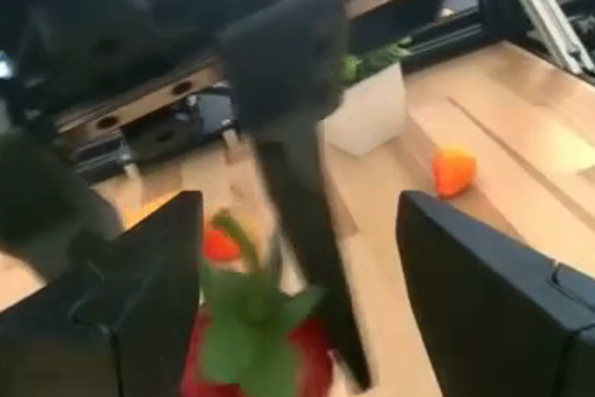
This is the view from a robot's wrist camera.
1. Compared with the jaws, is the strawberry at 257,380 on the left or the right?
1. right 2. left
2. left
